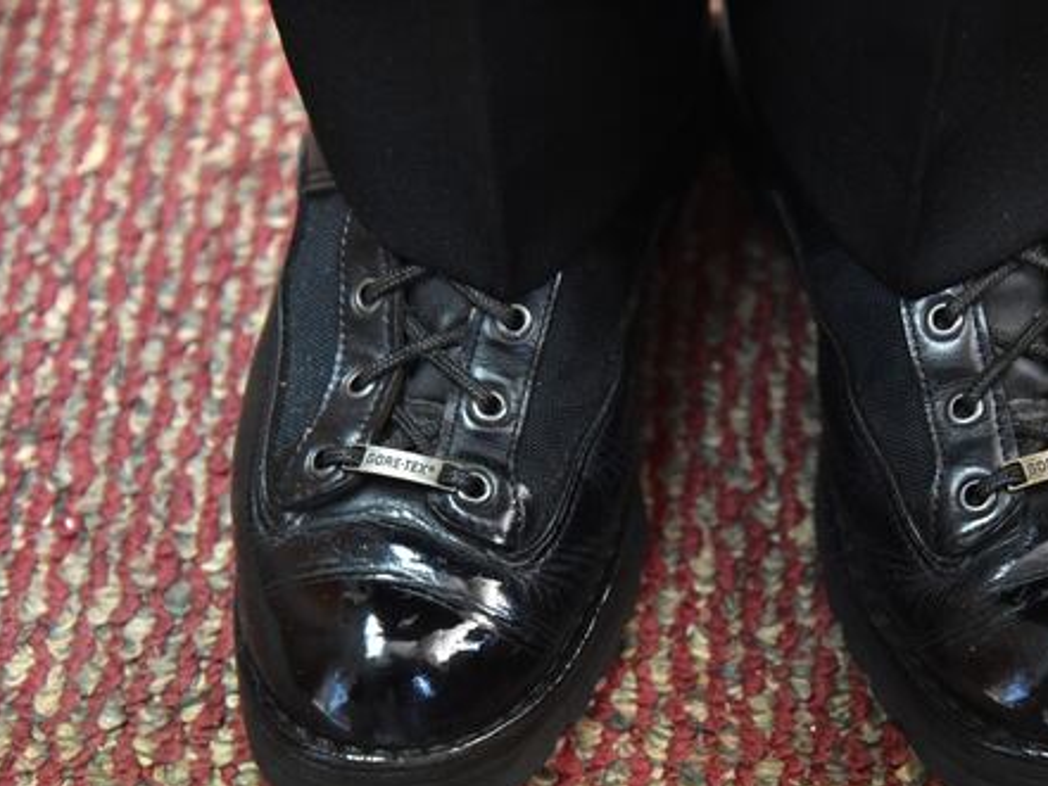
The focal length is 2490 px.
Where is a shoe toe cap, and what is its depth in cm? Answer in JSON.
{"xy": [393, 661], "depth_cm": 69.9}
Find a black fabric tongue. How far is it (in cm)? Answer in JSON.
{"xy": [1025, 371], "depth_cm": 73.6}
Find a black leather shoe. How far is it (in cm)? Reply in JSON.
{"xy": [428, 516], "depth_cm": 71.8}
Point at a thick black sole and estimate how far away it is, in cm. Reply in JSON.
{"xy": [1025, 763], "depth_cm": 70.8}
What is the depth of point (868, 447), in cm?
75.3
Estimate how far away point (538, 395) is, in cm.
74.4
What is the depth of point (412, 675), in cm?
69.9
